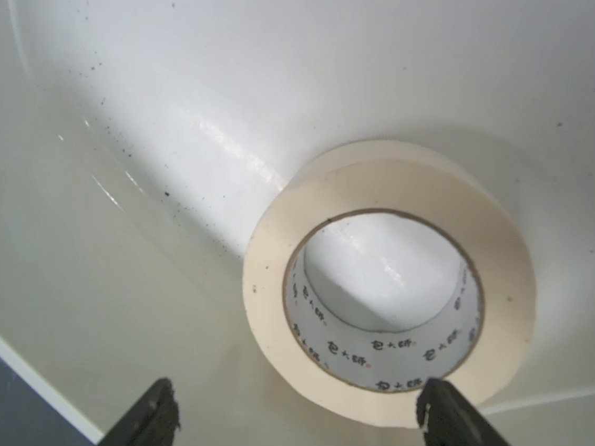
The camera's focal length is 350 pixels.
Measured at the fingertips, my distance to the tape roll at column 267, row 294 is 6 cm.
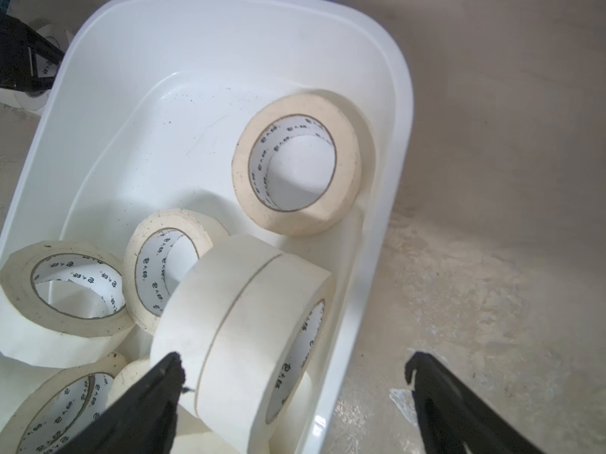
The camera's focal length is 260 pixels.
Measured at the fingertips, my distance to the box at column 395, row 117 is 13 cm.
